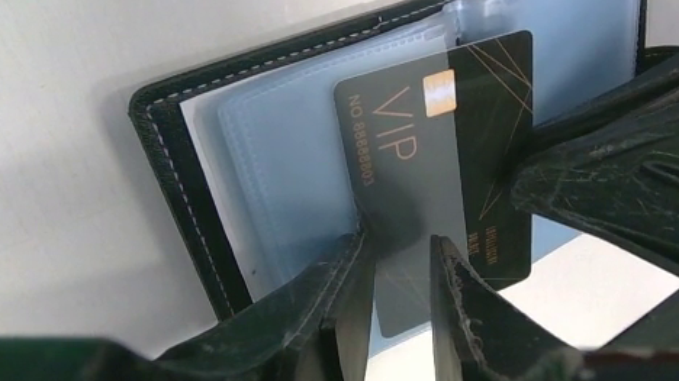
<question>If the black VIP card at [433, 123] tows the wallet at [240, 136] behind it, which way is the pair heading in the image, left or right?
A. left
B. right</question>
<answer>B. right</answer>
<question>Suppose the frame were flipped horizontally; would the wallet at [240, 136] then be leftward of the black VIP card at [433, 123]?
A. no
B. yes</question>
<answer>A. no</answer>
